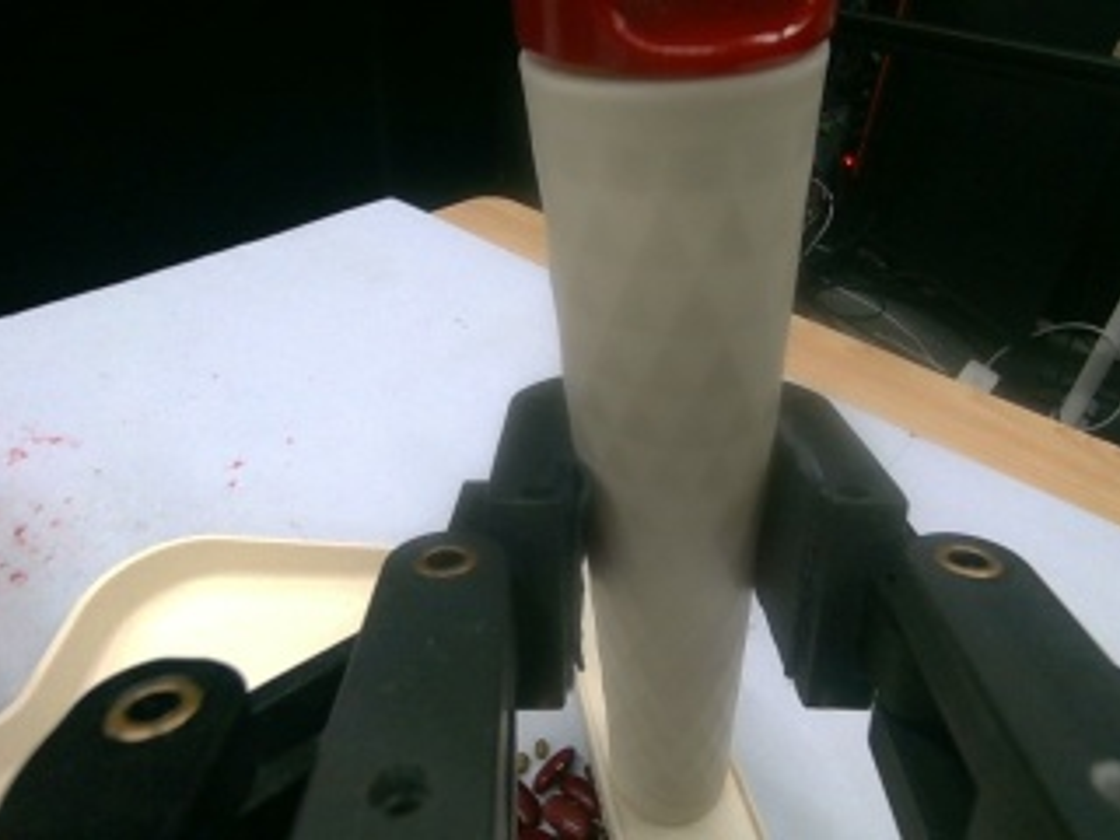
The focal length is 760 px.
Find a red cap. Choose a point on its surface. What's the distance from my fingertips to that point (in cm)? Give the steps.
Where the fingertips would meet: pixel (661, 463), depth ≈ 11.2 cm
Red cap: pixel (603, 36), depth ≈ 5.6 cm
Ahead = object depth - fingertip depth = 5.6 - 11.2 = -5.6 cm
Right of the fingertips ≈ -0.9 cm
Down from the fingertips ≈ -3.5 cm
Total distance = √(ahead² + right² + down²) = √((-5.6)² + (-0.9)² + (-3.5)²) = 6.7 cm
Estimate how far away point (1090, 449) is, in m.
0.393
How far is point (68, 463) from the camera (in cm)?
30.9
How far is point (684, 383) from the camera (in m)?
0.074
